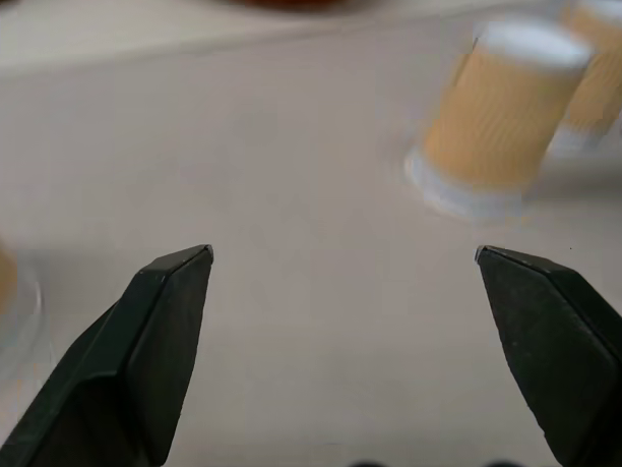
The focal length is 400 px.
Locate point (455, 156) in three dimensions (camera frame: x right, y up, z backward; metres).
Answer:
(0.075, 0.040, -0.208)

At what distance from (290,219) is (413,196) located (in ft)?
0.23

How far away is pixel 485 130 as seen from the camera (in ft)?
0.63

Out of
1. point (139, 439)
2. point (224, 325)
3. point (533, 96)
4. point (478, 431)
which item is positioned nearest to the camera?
point (139, 439)

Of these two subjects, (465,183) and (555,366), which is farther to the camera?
(465,183)

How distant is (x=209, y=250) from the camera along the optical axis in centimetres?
9.8

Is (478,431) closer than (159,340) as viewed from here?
No

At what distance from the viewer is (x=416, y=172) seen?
232 mm

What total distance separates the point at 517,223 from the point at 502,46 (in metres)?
0.09

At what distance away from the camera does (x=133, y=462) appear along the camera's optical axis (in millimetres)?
65

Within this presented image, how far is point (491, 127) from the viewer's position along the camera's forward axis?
19.2cm

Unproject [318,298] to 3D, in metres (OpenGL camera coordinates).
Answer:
(0.003, -0.026, -0.162)

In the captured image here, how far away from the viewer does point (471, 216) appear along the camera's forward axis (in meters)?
0.21

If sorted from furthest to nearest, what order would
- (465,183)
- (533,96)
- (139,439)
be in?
(465,183) → (533,96) → (139,439)

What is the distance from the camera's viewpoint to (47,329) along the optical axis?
14.2 centimetres

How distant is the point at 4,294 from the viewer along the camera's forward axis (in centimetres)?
13.2

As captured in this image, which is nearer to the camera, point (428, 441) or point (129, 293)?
point (129, 293)

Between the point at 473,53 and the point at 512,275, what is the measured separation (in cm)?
14.0

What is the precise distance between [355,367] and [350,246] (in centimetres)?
5.9

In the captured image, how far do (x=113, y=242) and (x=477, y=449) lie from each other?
154 mm

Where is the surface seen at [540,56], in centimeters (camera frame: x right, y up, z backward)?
(10.0, 7.7, -17.3)

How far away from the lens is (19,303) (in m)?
0.14
